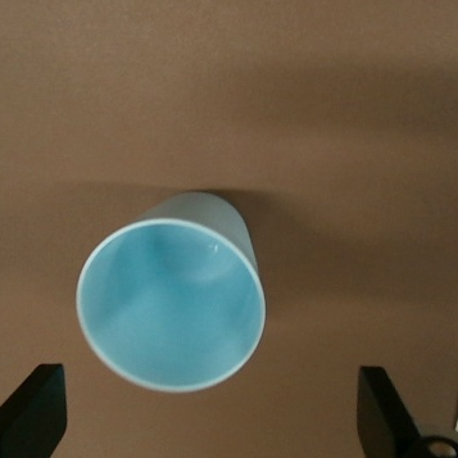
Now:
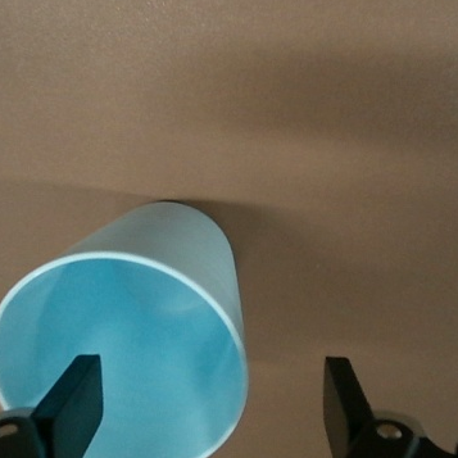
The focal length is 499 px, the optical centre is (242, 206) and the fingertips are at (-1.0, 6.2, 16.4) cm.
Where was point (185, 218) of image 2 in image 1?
[209, 202]
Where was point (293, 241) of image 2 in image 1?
[295, 219]
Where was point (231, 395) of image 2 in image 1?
[254, 323]
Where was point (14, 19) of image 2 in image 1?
[71, 57]
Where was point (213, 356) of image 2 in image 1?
[239, 302]
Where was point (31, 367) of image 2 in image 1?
[104, 317]
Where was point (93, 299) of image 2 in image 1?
[140, 269]
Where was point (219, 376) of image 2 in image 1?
[244, 315]
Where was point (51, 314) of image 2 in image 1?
[114, 277]
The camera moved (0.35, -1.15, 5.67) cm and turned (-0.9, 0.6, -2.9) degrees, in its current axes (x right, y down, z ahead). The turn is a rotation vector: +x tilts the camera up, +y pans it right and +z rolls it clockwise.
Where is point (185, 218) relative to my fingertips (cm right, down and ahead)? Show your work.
Same point in image 1: (209, 202)
Lens distortion: small
With the camera's turn undone = (209, 202) rotated by (0.9, -0.6, 2.9) degrees = (204, 192)
Disparity in y = 192 - 218 = -26 px
Pixels from centre = 192 - 206 = -14 px
Depth = (focal length * move down - pixels from centre * move ahead) / disparity = (499 * (-1.15) - (-14) * 5.67) / (-26) = (-573.85 - (-79.38)) / (-26) = -494.47 / (-26) = 19.0 cm
Right of the camera = (x - centre x) * depth / focal length = (185 - 242) * 19.0 / 499 = -2.2 cm
Down from the camera = (y - centre y) * depth / focal length = (218 - 206) * 19.0 / 499 = 0.5 cm
From the fingertips = (right, down, depth) - fingertips = (-2.2, 0.5, 19.0) - (-1.0, 6.2, 16.4) = (-1.2, -5.7, 2.6) cm
Would the fingertips close on that exact spot? no
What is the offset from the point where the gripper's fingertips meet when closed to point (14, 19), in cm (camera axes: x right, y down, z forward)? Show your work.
Same point in image 1: (71, 57)
Lens distortion: small
With the camera's turn undone = (71, 57) rotated by (0.9, -0.6, 2.9) degrees = (72, 39)
Disparity in x = 72 - 14 = 58 px
Pixels from centre = 72 - 242 = -170 px
Depth = (focal length * move right - pixels from centre * move ahead) / disparity = (499 * 0.35 - (-170) * 5.67) / 58 = (174.65 - (-963.9)) / 58 = 1138.55 / 58 = 19.6 cm
Right of the camera ≈ -9.1 cm
Down from the camera ≈ -7.5 cm
From the fingertips = (right, down, depth) - fingertips = (-9.1, -7.5, 19.6) - (-1.0, 6.2, 16.4) = (-8.1, -13.7, 3.2) cm
Would the fingertips close on that exact spot? no
